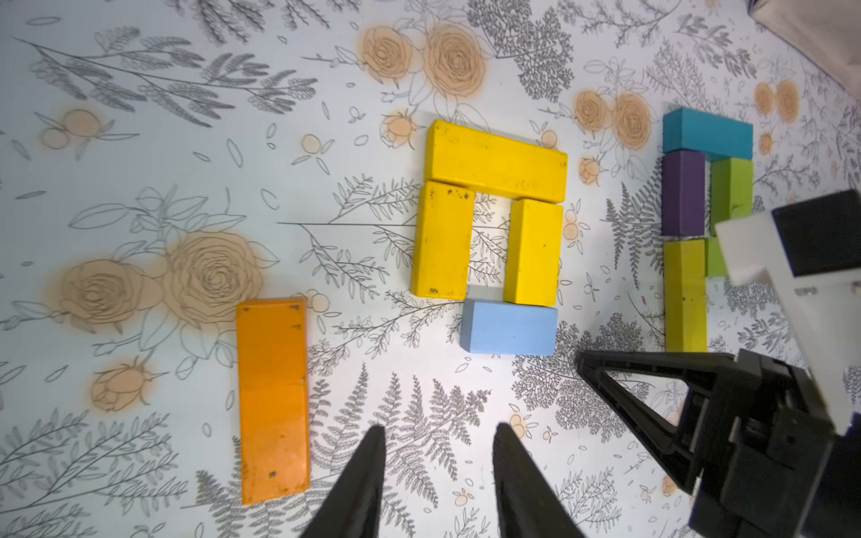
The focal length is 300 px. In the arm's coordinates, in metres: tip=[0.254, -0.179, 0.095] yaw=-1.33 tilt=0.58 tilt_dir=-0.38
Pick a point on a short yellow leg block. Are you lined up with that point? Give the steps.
Short yellow leg block: pixel (444, 225)
Spot straight below the gripper: (383, 362)
Error right in the image ~ 0.031 m
Error up in the image ~ 0.072 m
Image right, in the arm's axes = (cos(yaw), sin(yaw)) = (cos(-1.33), sin(-1.33)) = (0.238, -0.971)
Image up, in the arm's axes = (-sin(yaw), cos(yaw)) = (0.971, 0.238)
Move = error right * image right + error up * image up = 0.031 * (0.238, -0.971) + 0.072 * (0.971, 0.238) = (0.077, -0.013) m
Target = tip + move = (0.254, -0.179) + (0.077, -0.013) = (0.331, -0.192) m
Length of the move = sqrt(0.077**2 + (-0.013)**2) = 0.078 m
Lined up (within 0.02 m)? 0.078 >= 0.02, so no
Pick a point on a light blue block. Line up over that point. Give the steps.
Light blue block: pixel (500, 327)
Spot straight below the gripper: (383, 362)
Error right in the image ~ 0.067 m
Error up in the image ~ 0.016 m
Image right, in the arm's axes = (cos(yaw), sin(yaw)) = (cos(-1.33), sin(-1.33)) = (0.238, -0.971)
Image up, in the arm's axes = (-sin(yaw), cos(yaw)) = (0.971, 0.238)
Move = error right * image right + error up * image up = 0.067 * (0.238, -0.971) + 0.016 * (0.971, 0.238) = (0.031, -0.061) m
Target = tip + move = (0.254, -0.179) + (0.031, -0.061) = (0.285, -0.240) m
Length of the move = sqrt(0.031**2 + (-0.061)**2) = 0.068 m
Lined up to begin with (within 0.02 m)? 0.068 >= 0.02, so no
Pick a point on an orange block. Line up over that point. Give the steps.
Orange block: pixel (270, 320)
Spot straight below the gripper: (383, 362)
Error right in the image ~ -0.055 m
Error up in the image ~ 0.028 m
Image right, in the arm's axes = (cos(yaw), sin(yaw)) = (cos(-1.33), sin(-1.33)) = (0.238, -0.971)
Image up, in the arm's axes = (-sin(yaw), cos(yaw)) = (0.971, 0.238)
Move = error right * image right + error up * image up = -0.055 * (0.238, -0.971) + 0.028 * (0.971, 0.238) = (0.014, 0.060) m
Target = tip + move = (0.254, -0.179) + (0.014, 0.060) = (0.268, -0.119) m
Length of the move = sqrt(0.014**2 + 0.060**2) = 0.062 m
Lined up to begin with (within 0.02 m)? 0.062 >= 0.02, so no
